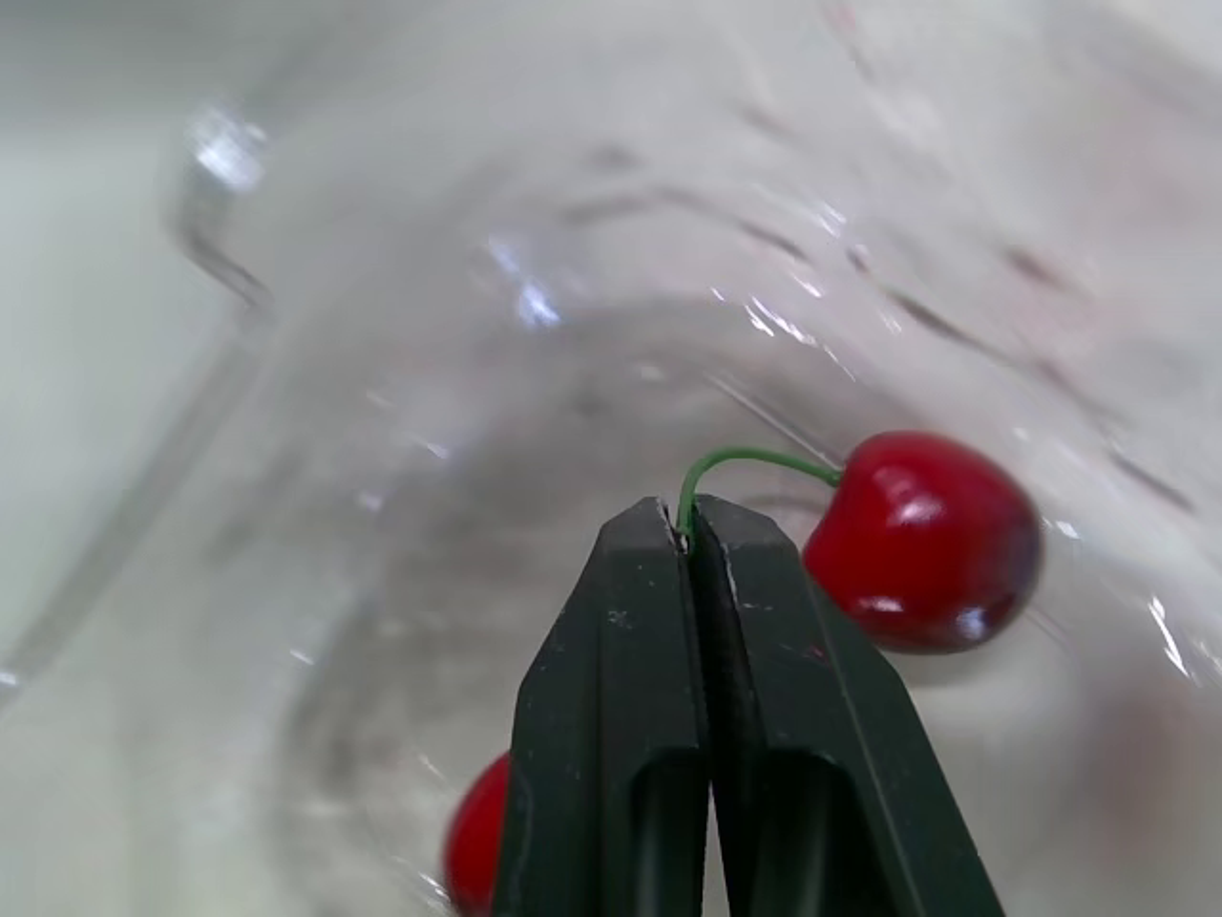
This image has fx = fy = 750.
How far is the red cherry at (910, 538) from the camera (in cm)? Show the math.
True size ≈ 3.1 cm
Edges: (833, 499), (1027, 598)
Size in the image = √((1027 - 833)² + (598 - 499)²) = 218 px
Depth = focal length × true size / size in the image = 750 × 3.1 / 218 = 10.7 cm
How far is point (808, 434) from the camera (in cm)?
13.3
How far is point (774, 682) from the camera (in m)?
0.061
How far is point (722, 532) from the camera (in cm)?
8.1
